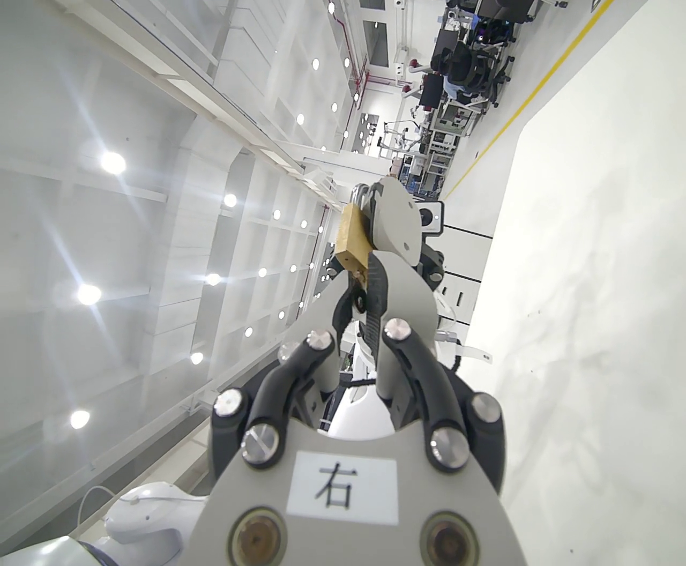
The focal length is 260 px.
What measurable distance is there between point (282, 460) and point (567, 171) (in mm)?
480

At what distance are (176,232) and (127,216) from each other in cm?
63.9

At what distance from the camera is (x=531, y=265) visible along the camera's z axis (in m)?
0.39

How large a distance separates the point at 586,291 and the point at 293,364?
33.8cm

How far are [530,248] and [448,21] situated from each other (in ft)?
22.00

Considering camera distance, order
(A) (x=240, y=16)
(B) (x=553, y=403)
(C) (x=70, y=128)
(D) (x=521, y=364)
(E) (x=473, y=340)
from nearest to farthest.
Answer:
(B) (x=553, y=403)
(D) (x=521, y=364)
(E) (x=473, y=340)
(C) (x=70, y=128)
(A) (x=240, y=16)

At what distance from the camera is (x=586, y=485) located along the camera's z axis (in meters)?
0.19

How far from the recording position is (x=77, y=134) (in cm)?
251.3

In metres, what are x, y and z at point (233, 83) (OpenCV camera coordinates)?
(-1.737, -2.822, 4.047)

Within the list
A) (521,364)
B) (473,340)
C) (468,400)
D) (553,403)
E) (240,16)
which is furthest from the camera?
(240,16)

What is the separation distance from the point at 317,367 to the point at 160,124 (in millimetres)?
4670

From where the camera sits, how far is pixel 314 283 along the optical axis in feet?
27.18

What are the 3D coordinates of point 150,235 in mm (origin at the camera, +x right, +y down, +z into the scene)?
(-2871, -377, 3770)

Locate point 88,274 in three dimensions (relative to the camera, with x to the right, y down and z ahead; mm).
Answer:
(-3038, 171, 2898)

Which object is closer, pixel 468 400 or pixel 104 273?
pixel 468 400

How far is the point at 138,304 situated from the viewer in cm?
384.0

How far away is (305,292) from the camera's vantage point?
8305 millimetres

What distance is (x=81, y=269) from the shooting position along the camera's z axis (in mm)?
2816

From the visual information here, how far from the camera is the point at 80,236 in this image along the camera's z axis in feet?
9.24

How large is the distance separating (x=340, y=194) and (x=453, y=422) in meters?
7.47

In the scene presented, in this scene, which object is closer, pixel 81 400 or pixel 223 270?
pixel 81 400

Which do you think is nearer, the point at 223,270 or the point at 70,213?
the point at 70,213

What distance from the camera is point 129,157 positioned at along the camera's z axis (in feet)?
10.27
